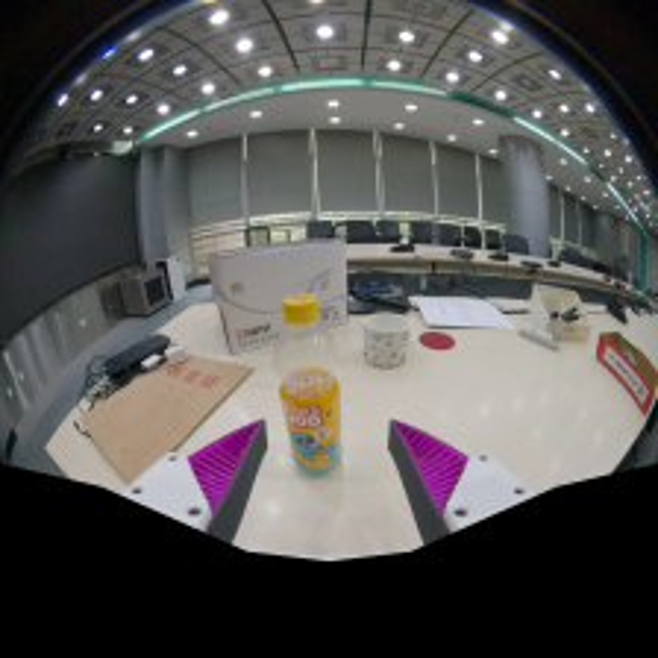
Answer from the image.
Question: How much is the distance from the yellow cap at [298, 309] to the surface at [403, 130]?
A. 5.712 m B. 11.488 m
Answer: A

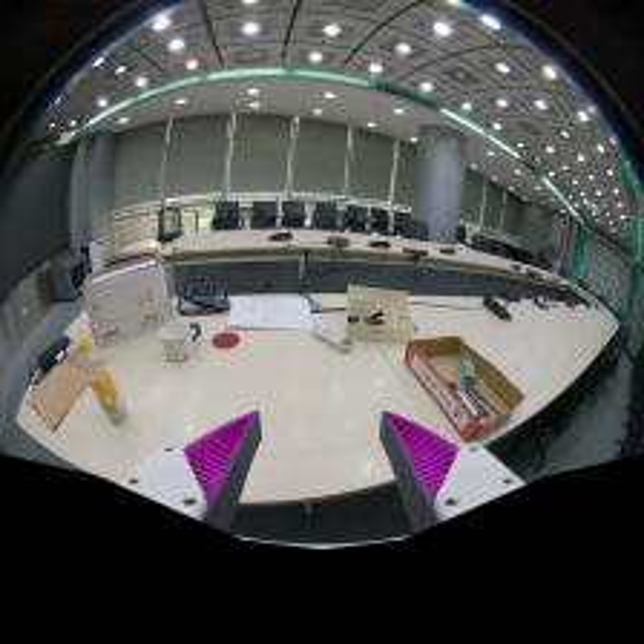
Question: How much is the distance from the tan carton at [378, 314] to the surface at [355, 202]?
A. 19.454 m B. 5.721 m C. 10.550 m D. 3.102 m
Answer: B

